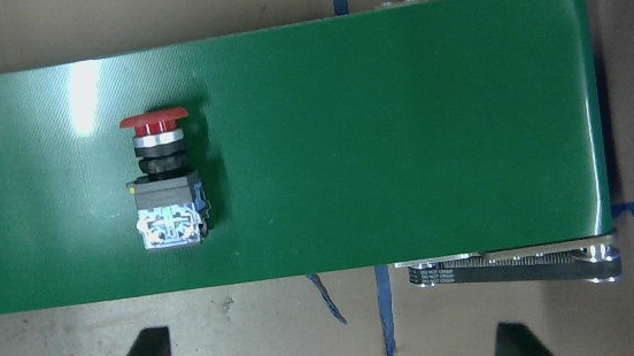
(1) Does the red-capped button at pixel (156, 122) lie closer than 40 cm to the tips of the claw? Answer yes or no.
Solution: Yes.
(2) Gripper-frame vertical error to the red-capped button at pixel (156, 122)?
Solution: 5.4 cm up.
